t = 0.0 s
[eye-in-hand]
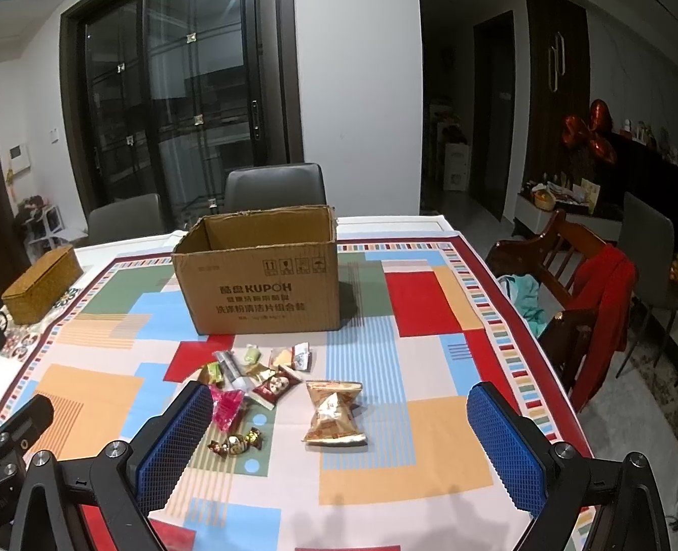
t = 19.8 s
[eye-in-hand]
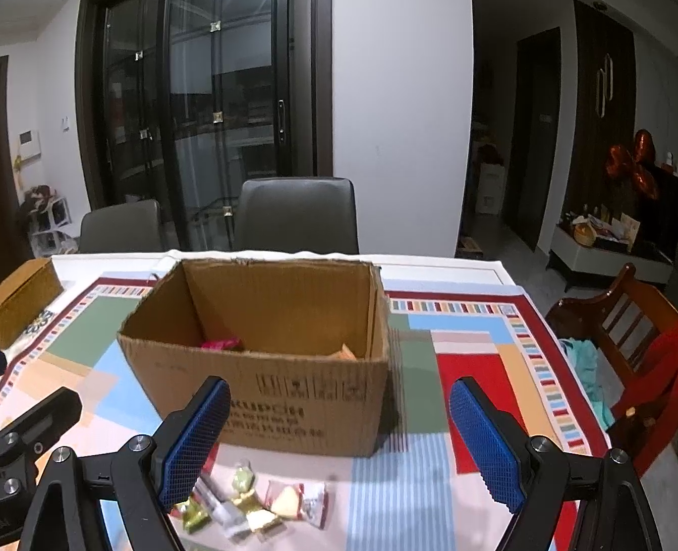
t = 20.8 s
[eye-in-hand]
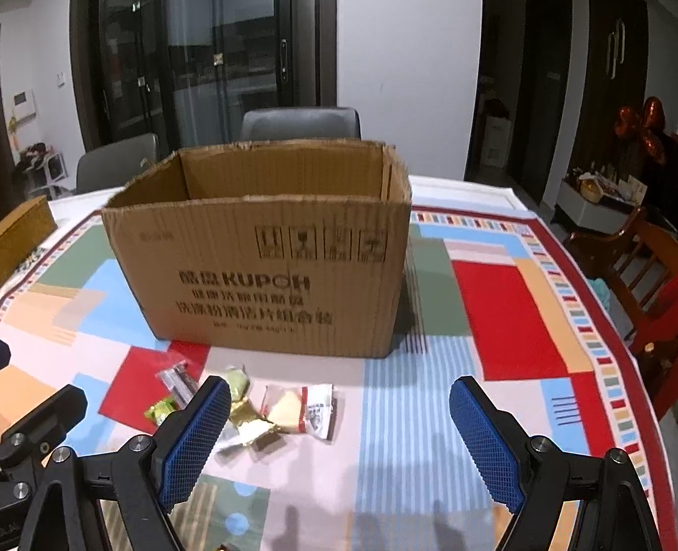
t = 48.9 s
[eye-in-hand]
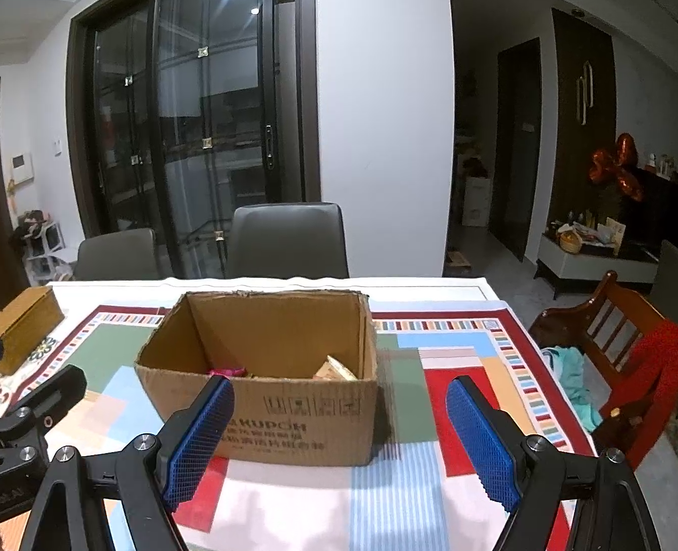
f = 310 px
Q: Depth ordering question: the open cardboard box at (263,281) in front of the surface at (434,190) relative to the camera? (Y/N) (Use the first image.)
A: Y.
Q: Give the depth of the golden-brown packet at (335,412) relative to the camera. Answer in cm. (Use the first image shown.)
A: 30.5
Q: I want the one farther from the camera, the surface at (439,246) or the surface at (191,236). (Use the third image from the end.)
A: surface at (191,236)
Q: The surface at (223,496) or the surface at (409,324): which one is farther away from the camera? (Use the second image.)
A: surface at (409,324)
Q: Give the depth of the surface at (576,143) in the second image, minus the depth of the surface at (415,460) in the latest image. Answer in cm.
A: 134.9
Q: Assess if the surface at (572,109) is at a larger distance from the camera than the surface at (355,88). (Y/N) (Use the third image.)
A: Y.
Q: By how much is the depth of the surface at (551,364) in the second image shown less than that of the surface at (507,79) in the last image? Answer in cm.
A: 205.7
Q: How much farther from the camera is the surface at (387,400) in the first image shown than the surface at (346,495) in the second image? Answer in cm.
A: 11.3
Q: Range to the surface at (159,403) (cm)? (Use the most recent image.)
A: 25.9
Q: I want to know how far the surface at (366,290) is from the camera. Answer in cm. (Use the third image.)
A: 21.2
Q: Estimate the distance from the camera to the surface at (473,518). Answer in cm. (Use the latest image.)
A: 22.6
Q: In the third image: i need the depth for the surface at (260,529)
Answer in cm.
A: 15.0
